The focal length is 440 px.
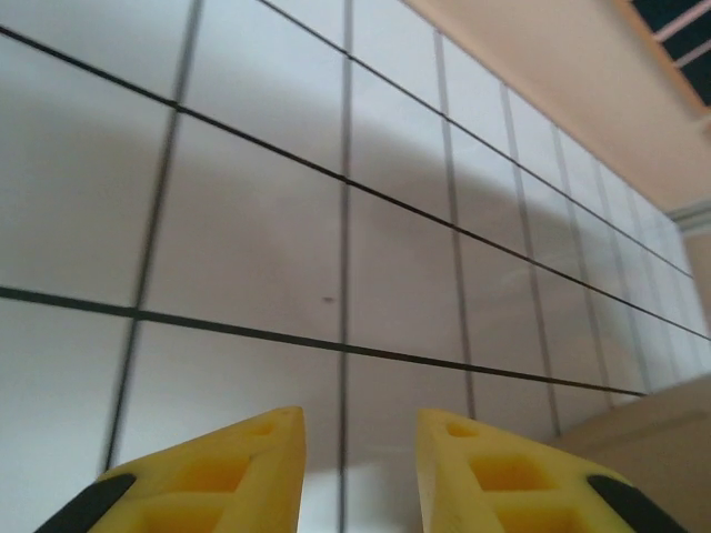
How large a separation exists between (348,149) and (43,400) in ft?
0.655

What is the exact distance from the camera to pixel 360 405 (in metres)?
0.220

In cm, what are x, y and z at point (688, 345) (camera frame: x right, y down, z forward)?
(44.8, 10.3, 58.2)

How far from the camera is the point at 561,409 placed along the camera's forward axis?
33.8 cm

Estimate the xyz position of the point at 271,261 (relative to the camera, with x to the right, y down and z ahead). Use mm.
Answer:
(-39, -4, 213)

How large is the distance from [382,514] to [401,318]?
0.335ft

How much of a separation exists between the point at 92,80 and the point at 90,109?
14mm

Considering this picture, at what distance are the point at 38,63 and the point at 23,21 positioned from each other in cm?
1.8

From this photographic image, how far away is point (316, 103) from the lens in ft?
0.867

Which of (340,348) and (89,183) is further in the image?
(340,348)

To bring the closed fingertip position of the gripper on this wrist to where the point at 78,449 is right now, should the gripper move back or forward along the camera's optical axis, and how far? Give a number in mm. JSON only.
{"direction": "forward", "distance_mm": 50}

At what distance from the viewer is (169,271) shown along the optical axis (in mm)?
180

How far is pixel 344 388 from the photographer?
0.218 metres

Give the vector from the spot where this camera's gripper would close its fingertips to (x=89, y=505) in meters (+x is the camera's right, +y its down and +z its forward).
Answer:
(-0.036, -0.003, -0.037)

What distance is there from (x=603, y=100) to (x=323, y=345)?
50.1cm

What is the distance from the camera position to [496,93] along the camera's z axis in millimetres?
431

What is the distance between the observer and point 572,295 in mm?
408

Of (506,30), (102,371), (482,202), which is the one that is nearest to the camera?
(102,371)

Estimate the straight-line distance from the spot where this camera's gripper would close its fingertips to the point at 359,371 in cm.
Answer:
13.4

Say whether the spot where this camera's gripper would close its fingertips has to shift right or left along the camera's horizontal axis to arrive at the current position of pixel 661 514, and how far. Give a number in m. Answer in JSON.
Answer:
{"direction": "right", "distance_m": 0.038}

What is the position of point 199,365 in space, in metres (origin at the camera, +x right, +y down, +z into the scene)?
(-0.062, 0.039, 0.177)

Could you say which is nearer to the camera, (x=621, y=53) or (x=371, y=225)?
(x=371, y=225)

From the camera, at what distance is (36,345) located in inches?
5.71

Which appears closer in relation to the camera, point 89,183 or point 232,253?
point 89,183

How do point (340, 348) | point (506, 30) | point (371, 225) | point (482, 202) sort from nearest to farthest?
point (340, 348), point (371, 225), point (482, 202), point (506, 30)

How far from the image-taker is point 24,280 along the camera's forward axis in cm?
14.8
